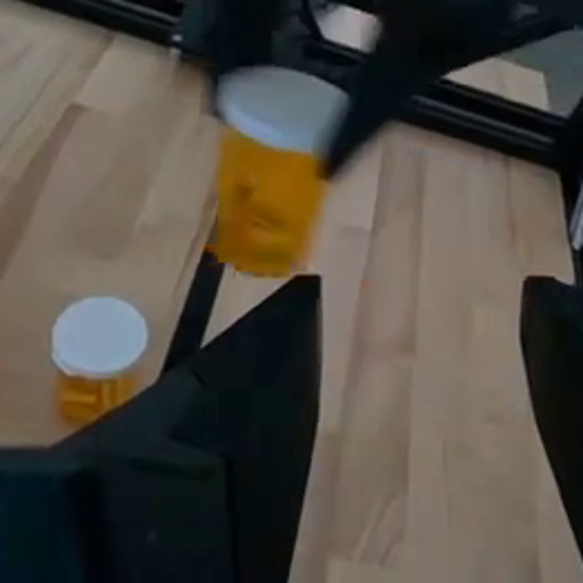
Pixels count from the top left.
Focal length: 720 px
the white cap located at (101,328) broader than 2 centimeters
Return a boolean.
true
